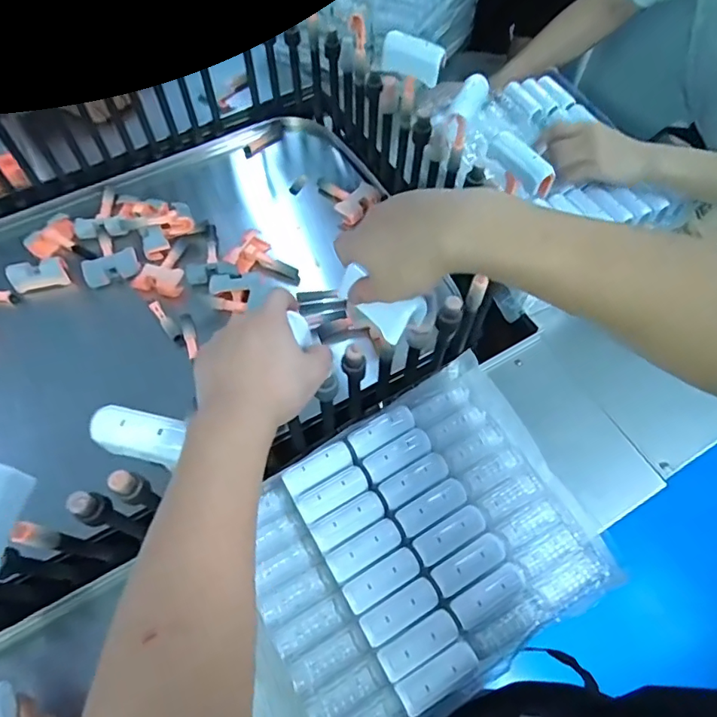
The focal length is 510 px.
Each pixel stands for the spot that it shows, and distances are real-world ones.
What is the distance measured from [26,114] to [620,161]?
2.769 feet

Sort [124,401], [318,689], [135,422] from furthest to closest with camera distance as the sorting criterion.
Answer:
[124,401] → [318,689] → [135,422]

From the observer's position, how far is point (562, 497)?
56.0 centimetres

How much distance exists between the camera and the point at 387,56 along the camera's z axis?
0.639 meters

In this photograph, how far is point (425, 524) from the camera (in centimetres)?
51.4

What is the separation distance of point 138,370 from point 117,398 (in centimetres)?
5.8

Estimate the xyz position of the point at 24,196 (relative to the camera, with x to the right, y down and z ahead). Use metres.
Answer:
(-0.543, -0.264, 0.828)

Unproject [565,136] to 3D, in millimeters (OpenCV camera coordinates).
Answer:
(273, -293, 673)

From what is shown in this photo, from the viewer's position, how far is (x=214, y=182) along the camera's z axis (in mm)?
998

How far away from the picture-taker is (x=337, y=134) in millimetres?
908

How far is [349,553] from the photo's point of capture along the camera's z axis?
498 mm

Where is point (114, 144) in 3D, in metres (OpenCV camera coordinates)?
(-0.404, -0.355, 0.844)

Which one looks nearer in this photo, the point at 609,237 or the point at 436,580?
the point at 609,237

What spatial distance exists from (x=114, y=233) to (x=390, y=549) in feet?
2.044

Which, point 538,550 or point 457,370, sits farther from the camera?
point 457,370

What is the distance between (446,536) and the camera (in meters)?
0.510

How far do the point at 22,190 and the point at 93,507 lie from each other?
649 mm

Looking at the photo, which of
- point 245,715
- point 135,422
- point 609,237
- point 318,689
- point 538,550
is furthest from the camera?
point 538,550

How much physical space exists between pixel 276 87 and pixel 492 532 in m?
0.808

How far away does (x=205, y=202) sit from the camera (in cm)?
100.7

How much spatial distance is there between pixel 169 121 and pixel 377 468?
69.0cm

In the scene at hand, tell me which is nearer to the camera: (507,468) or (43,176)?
(507,468)

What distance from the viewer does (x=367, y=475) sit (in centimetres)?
53.9
